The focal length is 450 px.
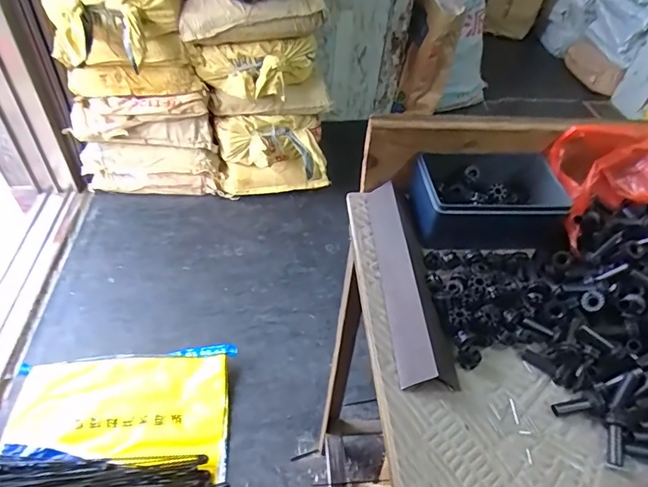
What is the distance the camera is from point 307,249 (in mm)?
1687

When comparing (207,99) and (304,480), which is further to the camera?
(207,99)

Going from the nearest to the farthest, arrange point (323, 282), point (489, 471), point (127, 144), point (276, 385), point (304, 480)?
1. point (489, 471)
2. point (304, 480)
3. point (276, 385)
4. point (323, 282)
5. point (127, 144)

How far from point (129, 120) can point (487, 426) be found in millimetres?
1633

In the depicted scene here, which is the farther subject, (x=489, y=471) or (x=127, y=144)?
(x=127, y=144)

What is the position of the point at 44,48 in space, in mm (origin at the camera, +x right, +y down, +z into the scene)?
(-944, -658, 1527)

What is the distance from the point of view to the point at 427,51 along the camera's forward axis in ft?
6.501

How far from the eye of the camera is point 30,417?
1.158 meters

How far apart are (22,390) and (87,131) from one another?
0.910 metres

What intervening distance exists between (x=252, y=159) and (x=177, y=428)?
102.9 centimetres

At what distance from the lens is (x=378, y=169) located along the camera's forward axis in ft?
1.733

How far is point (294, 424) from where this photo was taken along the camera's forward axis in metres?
1.179

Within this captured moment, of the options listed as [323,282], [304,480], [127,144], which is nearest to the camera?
[304,480]

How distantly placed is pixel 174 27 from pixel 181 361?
1046 millimetres

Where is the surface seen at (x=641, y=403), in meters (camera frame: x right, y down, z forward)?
(0.252, 0.127, 0.359)

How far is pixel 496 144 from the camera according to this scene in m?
0.525

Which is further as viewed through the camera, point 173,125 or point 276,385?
point 173,125

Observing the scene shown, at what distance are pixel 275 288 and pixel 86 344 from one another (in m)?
0.596

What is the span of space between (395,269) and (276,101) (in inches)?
51.85

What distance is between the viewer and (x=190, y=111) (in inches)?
65.06

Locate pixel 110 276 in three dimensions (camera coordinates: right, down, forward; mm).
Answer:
(-739, 114, 1563)

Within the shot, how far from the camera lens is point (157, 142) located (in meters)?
1.716

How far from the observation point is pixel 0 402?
3.952 ft
